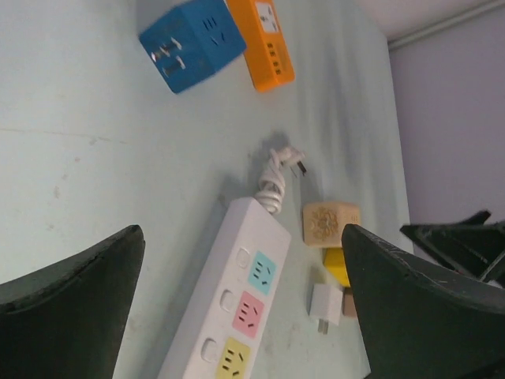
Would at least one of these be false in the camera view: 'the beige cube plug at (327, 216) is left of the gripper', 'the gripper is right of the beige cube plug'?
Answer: Yes.
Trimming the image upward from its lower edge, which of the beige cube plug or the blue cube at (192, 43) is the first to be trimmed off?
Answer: The beige cube plug.
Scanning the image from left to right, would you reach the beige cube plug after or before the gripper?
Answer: After.
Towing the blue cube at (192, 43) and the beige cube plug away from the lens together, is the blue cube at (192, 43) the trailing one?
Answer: Yes.
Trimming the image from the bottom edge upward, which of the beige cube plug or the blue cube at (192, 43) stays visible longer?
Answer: The blue cube.
